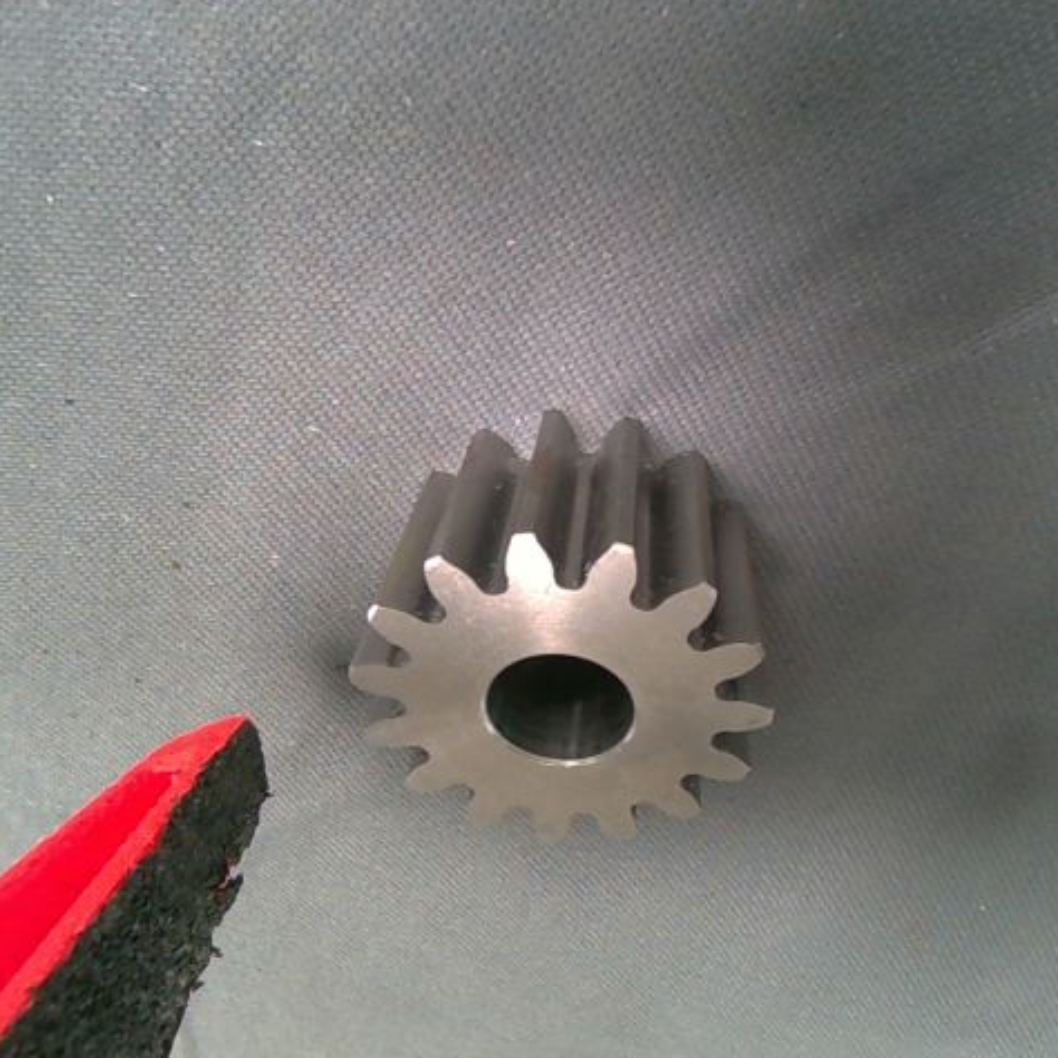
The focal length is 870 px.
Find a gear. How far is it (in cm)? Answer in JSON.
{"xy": [563, 621], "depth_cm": 7.8}
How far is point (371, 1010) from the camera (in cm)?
16.4
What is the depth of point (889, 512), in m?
0.10
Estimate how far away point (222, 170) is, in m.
0.08
